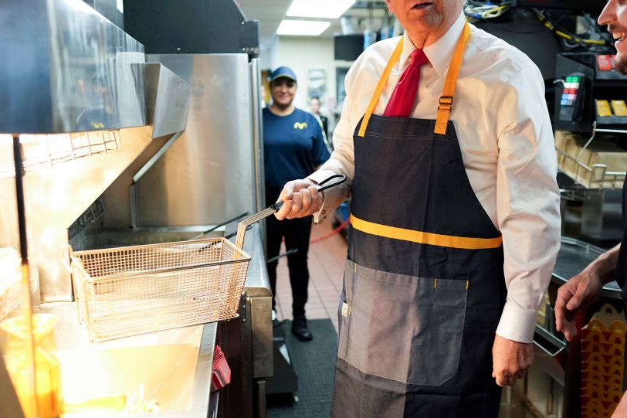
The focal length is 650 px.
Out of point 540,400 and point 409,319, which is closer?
point 409,319

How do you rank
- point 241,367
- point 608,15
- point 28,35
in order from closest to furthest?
1. point 28,35
2. point 608,15
3. point 241,367

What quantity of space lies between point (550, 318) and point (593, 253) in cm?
41

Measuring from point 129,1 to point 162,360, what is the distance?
209 cm

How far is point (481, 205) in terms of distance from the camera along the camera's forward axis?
155 centimetres

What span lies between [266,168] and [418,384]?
3.21 meters

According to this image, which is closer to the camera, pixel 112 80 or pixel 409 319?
pixel 112 80

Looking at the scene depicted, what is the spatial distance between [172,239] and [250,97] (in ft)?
2.68

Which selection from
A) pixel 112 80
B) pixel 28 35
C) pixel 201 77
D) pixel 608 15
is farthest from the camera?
pixel 201 77

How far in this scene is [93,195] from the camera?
6.11 ft

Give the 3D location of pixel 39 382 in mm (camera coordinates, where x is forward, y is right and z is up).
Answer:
(1085, -430, -275)

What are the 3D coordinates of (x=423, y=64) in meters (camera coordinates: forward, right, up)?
(1.65, 0.28, 0.37)

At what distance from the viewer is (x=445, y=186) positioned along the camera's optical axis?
5.11 feet

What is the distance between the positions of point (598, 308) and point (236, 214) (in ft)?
5.49

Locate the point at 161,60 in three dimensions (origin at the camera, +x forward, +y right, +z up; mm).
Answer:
(2957, -665, 657)

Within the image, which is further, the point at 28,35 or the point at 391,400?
the point at 391,400

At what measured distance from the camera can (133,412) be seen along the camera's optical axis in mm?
1445

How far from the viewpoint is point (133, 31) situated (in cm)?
318

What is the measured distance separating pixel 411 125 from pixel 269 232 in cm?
317

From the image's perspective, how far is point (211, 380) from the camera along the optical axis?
1.58 m

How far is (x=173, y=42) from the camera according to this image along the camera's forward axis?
126 inches

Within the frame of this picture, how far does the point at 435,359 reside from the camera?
1.57 meters

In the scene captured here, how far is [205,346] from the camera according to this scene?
63.7 inches
